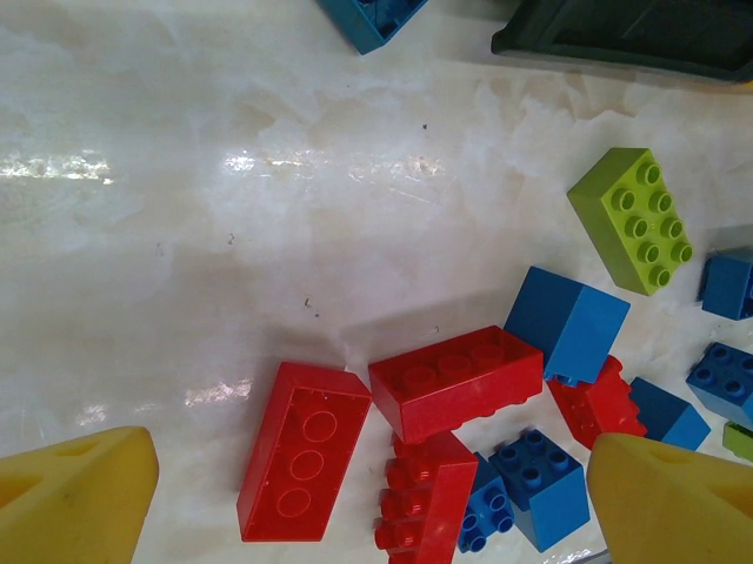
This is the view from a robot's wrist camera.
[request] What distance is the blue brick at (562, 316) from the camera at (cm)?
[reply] In this image, the depth of the blue brick at (562, 316) is roughly 18.6 centimetres.
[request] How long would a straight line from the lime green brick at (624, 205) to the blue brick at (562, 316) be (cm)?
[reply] As the crow flies, the lime green brick at (624, 205) to the blue brick at (562, 316) is 5.7 centimetres.
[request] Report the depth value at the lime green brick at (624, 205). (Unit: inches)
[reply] The lime green brick at (624, 205) lies at roughly 7.7 inches from the camera.
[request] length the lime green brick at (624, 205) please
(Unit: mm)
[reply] At full length, the lime green brick at (624, 205) measures close to 67 millimetres.
